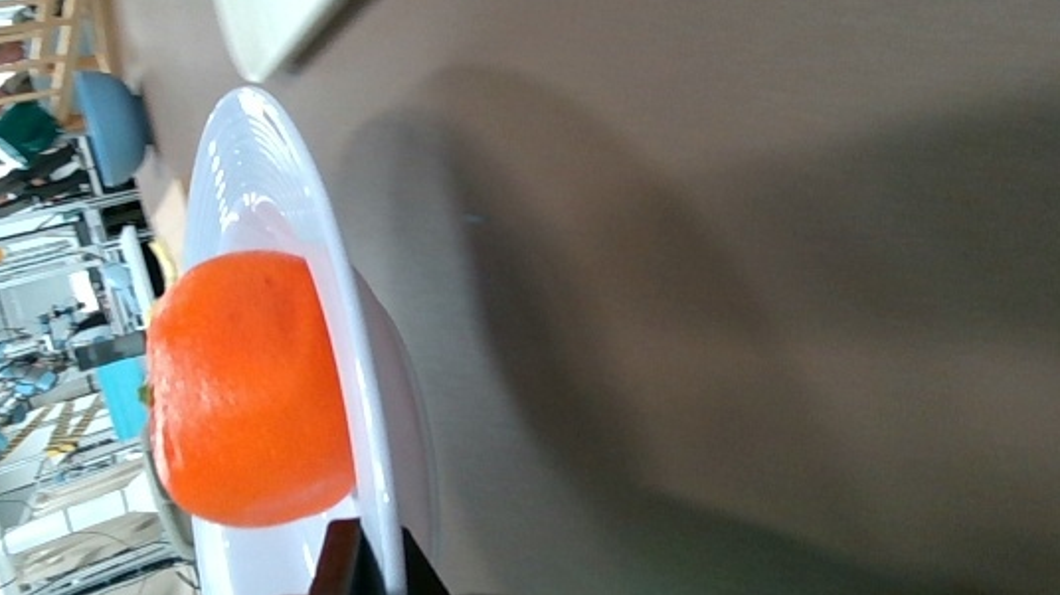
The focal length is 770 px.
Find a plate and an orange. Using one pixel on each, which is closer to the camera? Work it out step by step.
Plate: pixel (258, 194), depth ≈ 23.4 cm
Orange: pixel (250, 425), depth ≈ 17.5 cm
Compare the depths: 17.5 < 23.4
Closer to the camera: orange
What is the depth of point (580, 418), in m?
0.194
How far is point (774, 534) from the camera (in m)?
0.143
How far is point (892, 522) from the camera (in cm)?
11.9
